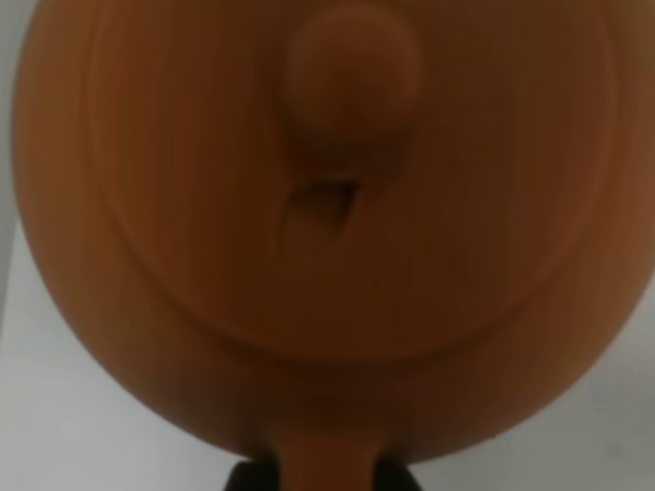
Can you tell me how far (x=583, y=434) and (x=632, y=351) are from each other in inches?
0.86

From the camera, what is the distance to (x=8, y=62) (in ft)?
1.031

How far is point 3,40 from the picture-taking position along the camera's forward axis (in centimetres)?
31.3

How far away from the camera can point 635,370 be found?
20.3 centimetres

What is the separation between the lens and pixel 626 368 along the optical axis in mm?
204

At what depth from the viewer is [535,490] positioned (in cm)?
21.5

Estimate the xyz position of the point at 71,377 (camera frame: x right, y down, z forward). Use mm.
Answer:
(-83, 43, 302)

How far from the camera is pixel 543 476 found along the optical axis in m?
0.214

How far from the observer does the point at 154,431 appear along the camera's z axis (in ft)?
0.924

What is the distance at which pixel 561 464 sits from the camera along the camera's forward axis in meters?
0.212

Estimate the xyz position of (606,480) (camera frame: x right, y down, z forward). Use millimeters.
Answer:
(61, 52, 207)

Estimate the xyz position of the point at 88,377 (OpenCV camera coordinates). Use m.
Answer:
(-0.077, 0.043, 0.298)

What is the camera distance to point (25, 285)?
0.314 metres
